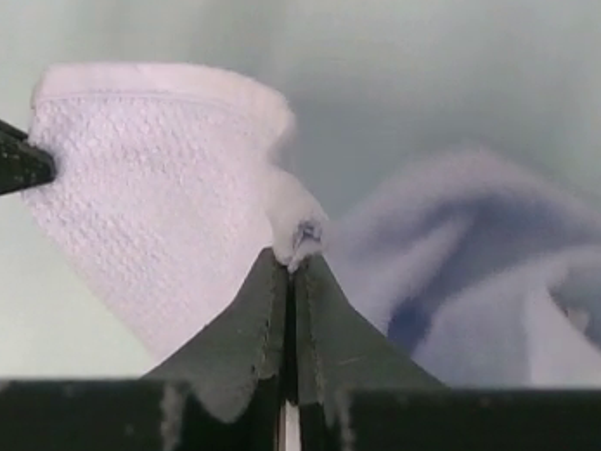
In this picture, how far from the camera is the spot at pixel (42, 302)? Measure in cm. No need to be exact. 49 centimeters
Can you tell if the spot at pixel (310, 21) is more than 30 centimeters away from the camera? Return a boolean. True
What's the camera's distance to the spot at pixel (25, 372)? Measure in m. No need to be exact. 0.49 meters
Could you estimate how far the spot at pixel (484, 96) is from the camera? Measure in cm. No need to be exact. 38 centimeters
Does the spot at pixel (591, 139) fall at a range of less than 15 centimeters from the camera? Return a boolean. False
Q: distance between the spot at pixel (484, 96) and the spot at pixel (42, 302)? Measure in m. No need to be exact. 0.34 meters
